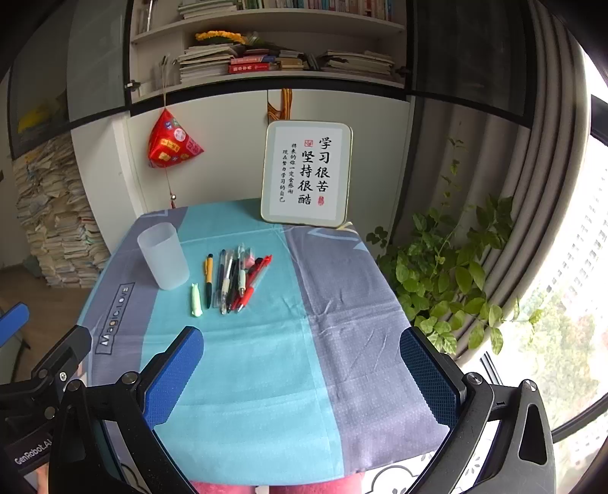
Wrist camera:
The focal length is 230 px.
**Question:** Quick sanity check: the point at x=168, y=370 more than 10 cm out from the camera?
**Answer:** No.

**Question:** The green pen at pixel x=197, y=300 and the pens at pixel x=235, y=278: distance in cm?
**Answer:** 7.4

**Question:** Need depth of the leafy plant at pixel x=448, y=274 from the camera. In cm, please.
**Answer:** 57.7

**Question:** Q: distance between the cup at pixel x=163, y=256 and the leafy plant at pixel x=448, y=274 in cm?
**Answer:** 68.7

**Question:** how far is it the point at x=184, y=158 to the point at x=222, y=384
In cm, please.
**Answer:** 68.7

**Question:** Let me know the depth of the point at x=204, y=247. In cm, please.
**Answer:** 45.4

